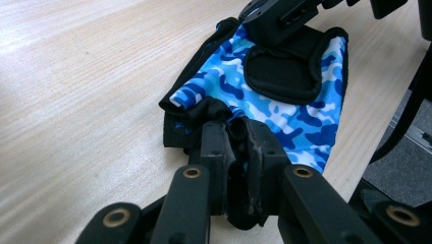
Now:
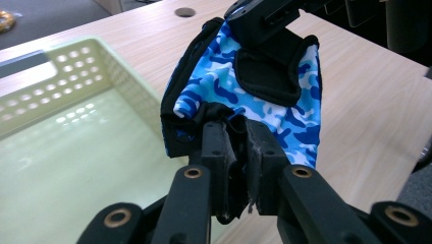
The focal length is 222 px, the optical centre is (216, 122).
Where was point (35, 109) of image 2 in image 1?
out of view
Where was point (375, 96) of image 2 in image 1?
out of view
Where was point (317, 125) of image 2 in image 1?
moved
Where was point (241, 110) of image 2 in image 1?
moved
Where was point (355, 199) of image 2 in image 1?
hidden
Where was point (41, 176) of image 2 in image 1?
out of view
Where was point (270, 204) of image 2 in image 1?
on the gripper
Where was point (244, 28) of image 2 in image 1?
moved
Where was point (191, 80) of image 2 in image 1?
moved
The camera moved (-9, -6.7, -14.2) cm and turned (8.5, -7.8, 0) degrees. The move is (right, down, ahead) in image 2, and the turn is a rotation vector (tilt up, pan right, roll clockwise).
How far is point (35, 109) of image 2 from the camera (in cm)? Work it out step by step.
In image 1: out of view, so can't triangulate
Estimated depth ≈ 29.6 cm
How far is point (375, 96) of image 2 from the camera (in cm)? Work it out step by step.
In image 1: out of view, so can't triangulate
Estimated depth ≈ 38.0 cm
